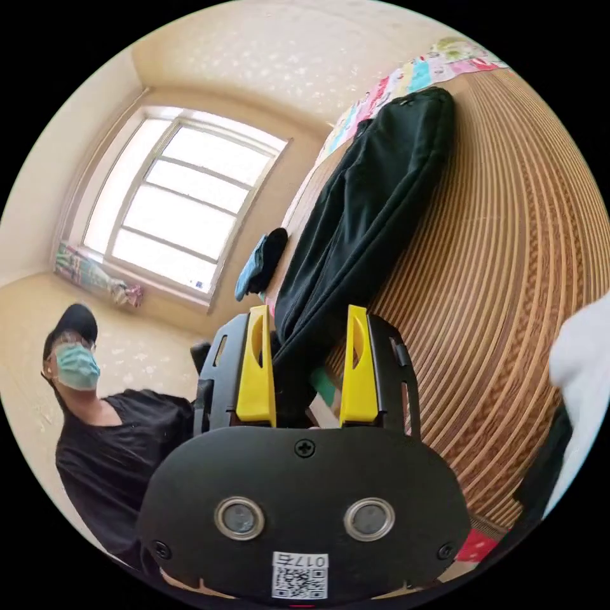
The spot at column 409, row 308 lies at roughly 15.3 cm from the camera.
Seen from the camera, the spot at column 397, row 314 lies at a depth of 16.3 cm.
The 3D distance between the spot at column 409, row 308 and the spot at column 397, row 314 comes to 1.4 cm.
